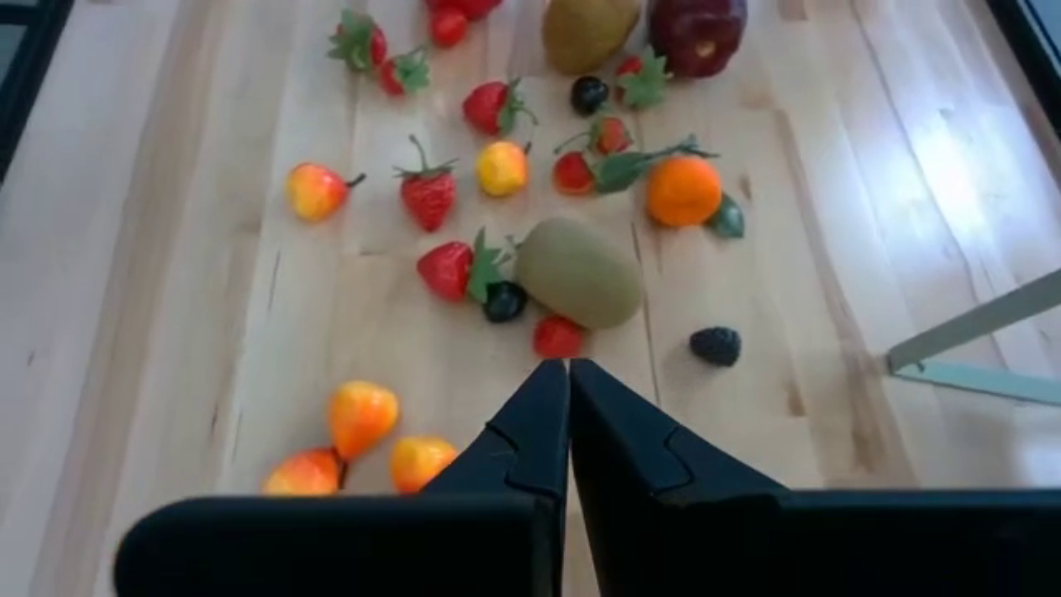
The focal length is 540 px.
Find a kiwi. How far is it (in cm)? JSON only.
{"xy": [577, 272], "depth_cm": 27.8}
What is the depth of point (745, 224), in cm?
35.1
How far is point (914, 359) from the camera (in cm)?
30.3
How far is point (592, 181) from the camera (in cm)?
33.4
